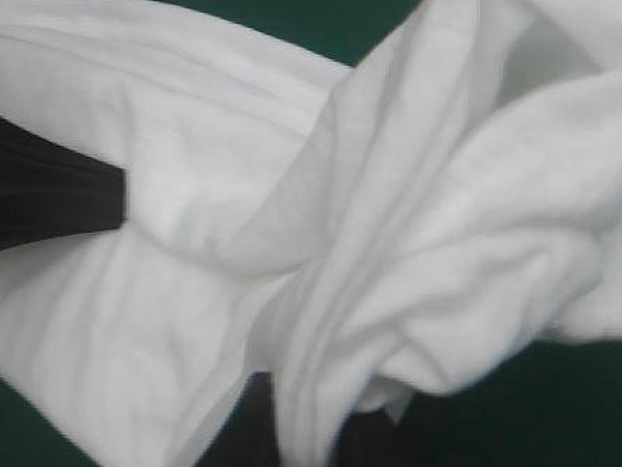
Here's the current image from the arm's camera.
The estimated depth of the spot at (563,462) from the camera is 18.0 centimeters.
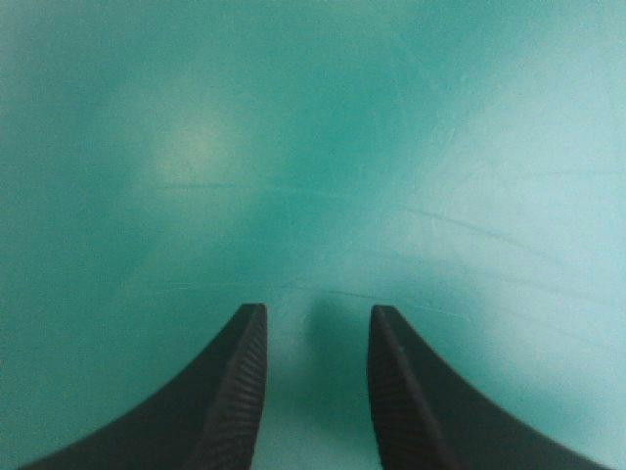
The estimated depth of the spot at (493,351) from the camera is 13.1 centimeters.
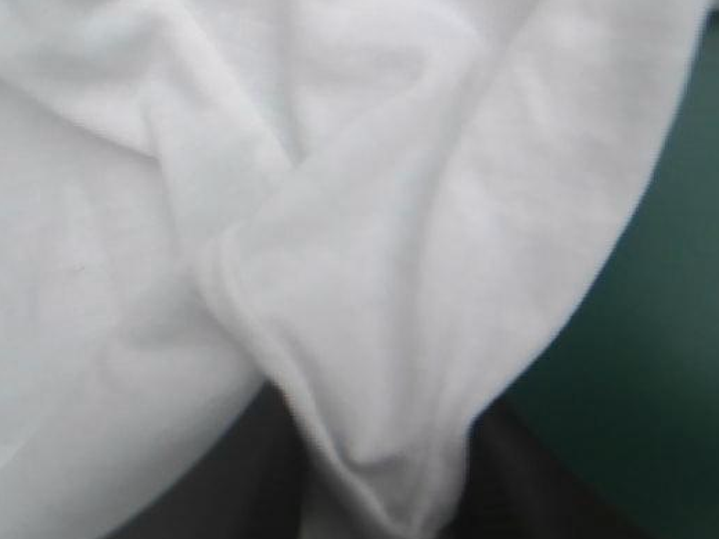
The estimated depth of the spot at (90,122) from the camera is 14.7 centimeters.
